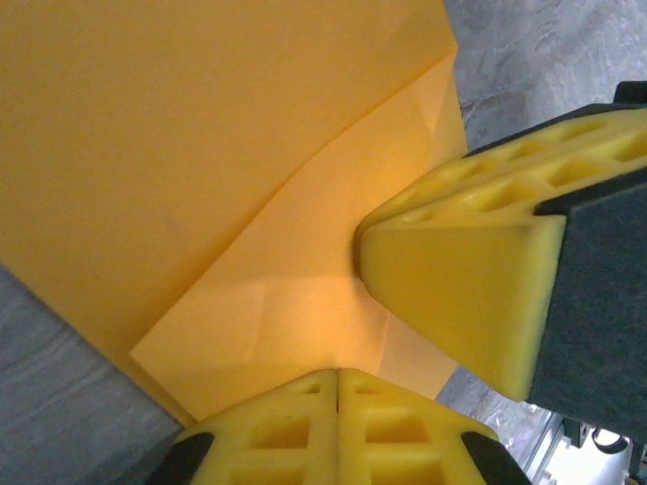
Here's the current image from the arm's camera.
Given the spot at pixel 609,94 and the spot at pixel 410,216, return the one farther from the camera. spot at pixel 609,94
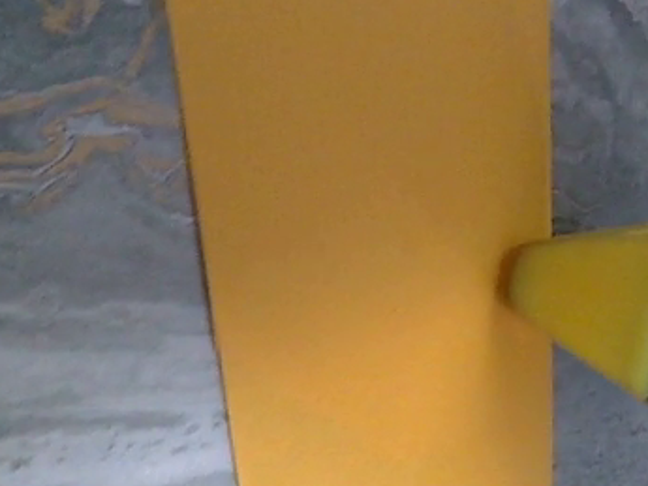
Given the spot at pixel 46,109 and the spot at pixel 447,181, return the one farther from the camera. spot at pixel 447,181
